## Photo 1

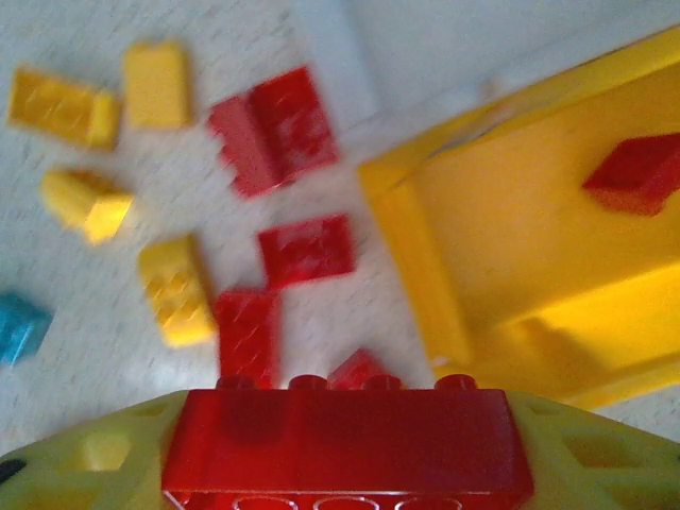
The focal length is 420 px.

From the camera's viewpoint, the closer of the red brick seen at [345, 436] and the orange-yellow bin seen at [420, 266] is the red brick.
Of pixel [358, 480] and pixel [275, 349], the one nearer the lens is pixel [358, 480].
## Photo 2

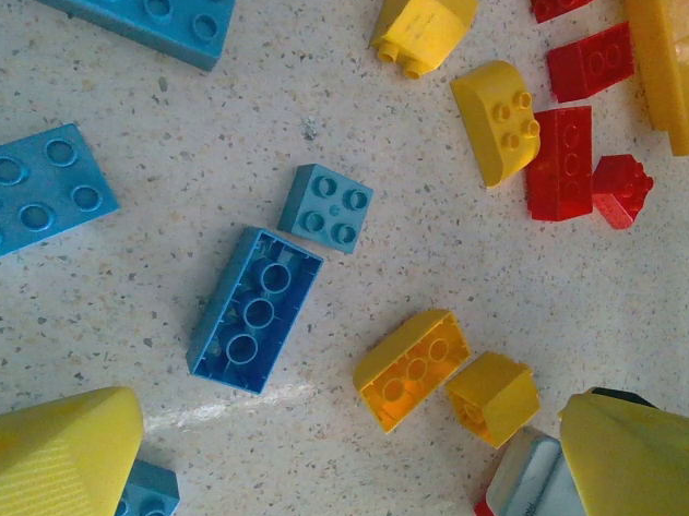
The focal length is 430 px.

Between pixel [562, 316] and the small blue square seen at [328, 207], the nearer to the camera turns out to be the small blue square seen at [328, 207].
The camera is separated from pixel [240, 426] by 20 cm.
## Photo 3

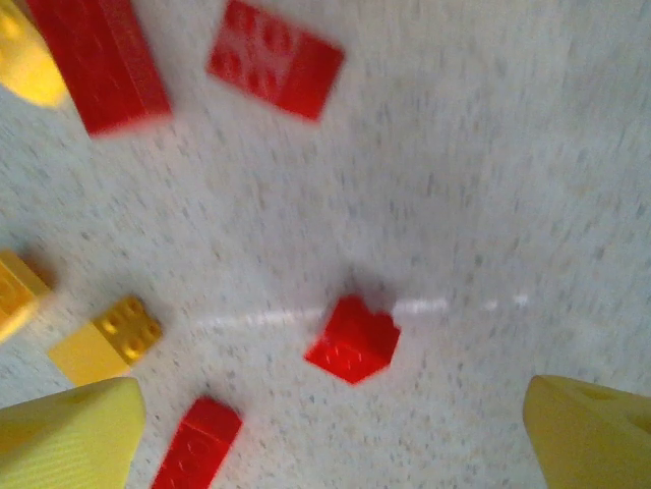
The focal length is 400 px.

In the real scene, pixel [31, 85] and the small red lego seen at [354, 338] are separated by 18 cm, point to point.
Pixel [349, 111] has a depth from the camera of 17 cm.
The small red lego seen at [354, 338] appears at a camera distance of 17 cm.
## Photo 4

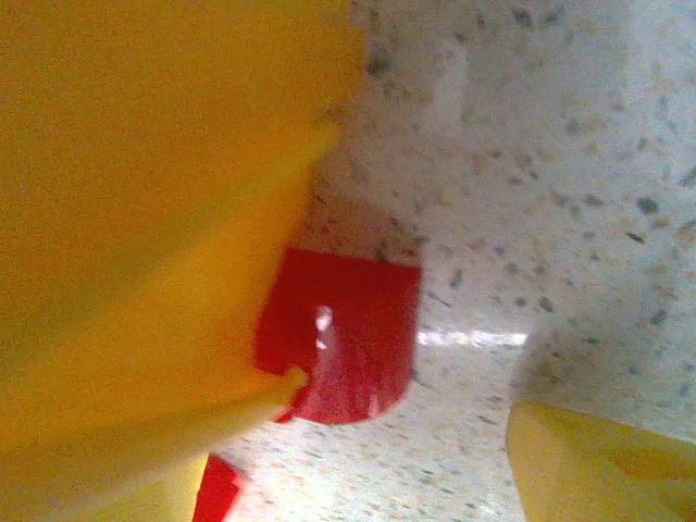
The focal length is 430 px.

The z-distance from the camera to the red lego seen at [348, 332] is 8 cm.
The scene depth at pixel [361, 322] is 8 cm.
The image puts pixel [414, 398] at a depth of 11 cm.
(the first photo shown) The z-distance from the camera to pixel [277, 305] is 23 cm.
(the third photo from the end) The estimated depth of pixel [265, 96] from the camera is 19 cm.
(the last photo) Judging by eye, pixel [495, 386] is 10 cm from the camera.
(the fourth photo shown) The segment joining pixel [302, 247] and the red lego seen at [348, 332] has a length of 2 cm.
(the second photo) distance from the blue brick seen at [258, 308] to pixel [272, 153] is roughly 7 cm
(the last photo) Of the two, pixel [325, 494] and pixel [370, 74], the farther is pixel [325, 494].
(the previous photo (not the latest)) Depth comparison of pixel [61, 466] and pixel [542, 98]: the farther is pixel [542, 98].
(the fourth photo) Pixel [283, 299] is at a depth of 8 cm.
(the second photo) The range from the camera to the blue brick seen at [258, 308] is 18 cm.
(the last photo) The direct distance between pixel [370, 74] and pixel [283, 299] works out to 4 cm.
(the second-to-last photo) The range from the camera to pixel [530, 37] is 15 cm.
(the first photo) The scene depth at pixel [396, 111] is 22 cm.
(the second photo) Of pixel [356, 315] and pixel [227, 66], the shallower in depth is pixel [227, 66].
